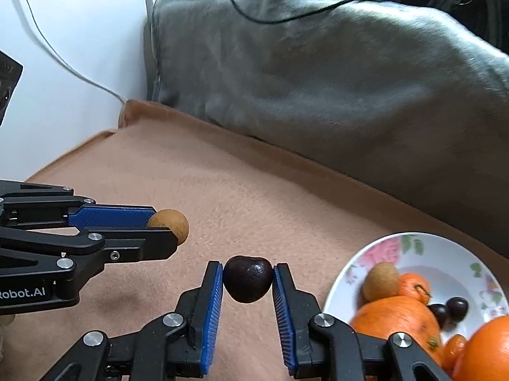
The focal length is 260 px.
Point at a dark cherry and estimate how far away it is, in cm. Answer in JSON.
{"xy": [248, 279], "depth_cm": 11.6}
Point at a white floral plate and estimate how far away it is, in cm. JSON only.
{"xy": [451, 252], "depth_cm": 17.2}
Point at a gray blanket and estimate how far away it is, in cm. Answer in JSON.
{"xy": [349, 76], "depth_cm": 19.7}
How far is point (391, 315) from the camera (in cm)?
11.2
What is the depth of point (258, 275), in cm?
11.6
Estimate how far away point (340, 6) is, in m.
0.172
